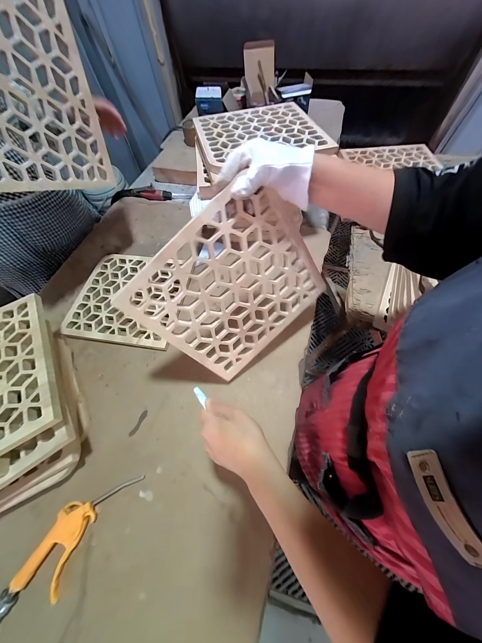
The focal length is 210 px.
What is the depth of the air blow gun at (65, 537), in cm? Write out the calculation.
Endpoints: (0, 606), (144, 475)
Actual size ≈ 34.1 cm
Size in pixels = √((144 - 0)² + (606 - 475)²) = 195 px
Depth = focal length × actual size / size in pixels = 210 × 34.1 / 195 = 36.7 cm
